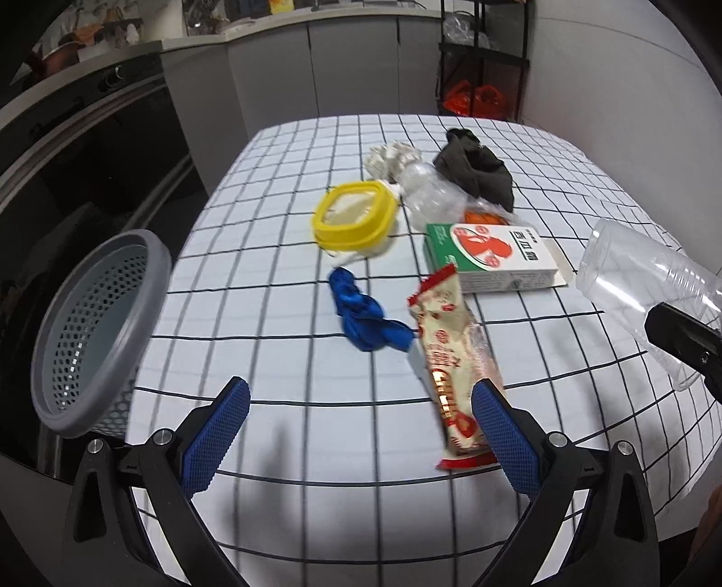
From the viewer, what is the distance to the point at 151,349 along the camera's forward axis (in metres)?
0.178

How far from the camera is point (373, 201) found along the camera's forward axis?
215 mm

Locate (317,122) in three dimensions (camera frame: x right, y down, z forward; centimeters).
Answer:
(-8.4, -34.2, 44.2)

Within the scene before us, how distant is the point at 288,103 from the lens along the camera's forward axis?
3.108 ft

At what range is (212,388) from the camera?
0.159m

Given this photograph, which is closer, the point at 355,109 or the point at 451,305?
the point at 451,305

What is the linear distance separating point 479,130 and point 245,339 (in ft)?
1.697

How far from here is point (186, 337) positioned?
184 mm

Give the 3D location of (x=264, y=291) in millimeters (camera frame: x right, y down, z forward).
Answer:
(-75, -8, 207)

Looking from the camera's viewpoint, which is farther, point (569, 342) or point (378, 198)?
point (378, 198)

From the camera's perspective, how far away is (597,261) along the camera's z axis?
10.5 cm

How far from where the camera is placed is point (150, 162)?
47.0cm

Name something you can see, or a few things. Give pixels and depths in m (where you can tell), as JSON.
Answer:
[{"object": "green-and-white carton", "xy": [492, 258], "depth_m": 0.176}, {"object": "yellow-rimmed lid", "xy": [354, 217], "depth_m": 0.219}, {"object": "dark cloth", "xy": [474, 167], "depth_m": 0.214}, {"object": "grey perforated basket", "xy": [97, 330]}, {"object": "ridged white paper cup liner", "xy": [391, 158], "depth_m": 0.260}, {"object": "crumpled blue balloon", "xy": [361, 316], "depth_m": 0.162}]

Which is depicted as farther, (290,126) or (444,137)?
(290,126)

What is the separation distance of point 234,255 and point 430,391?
203 millimetres

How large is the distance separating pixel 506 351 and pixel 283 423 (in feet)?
0.477

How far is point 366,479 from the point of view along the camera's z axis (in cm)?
12.4

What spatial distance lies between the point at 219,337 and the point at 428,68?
1.246 meters
